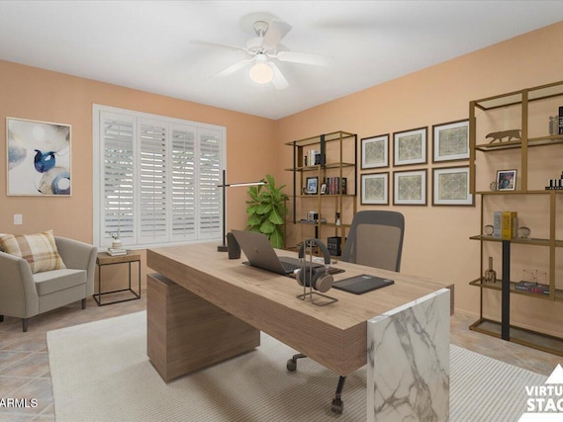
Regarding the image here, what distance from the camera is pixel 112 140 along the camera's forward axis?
14.0 ft

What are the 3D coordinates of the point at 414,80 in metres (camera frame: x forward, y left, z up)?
(3.82, -1.62, 1.60)

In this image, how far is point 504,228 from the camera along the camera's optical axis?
9.39ft

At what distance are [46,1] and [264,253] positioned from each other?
9.09 ft

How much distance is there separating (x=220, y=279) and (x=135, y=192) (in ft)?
11.4

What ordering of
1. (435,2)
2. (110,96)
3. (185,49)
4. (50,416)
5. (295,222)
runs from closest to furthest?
(50,416)
(435,2)
(185,49)
(110,96)
(295,222)

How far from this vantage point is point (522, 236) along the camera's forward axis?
292 centimetres

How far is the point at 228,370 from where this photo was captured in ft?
7.69

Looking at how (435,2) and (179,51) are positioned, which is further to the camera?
(179,51)

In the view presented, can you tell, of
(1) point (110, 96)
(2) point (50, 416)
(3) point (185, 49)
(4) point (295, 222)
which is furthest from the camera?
(4) point (295, 222)

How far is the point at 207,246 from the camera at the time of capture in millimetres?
2612

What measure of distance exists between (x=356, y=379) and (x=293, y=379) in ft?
1.47

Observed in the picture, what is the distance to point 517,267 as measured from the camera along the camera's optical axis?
9.99 ft

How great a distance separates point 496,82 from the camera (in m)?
3.15

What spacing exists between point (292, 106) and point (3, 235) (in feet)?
13.6

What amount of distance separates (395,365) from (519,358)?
86.7 inches

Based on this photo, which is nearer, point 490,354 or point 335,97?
point 490,354

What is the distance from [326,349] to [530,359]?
2530mm

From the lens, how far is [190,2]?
2.52 metres

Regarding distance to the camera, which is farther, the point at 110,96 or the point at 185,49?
the point at 110,96

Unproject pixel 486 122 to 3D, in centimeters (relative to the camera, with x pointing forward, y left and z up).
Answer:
(322, -211, 92)

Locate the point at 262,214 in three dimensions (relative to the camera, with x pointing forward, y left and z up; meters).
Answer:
(5.40, 0.33, -0.07)

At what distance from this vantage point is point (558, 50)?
2.78 m
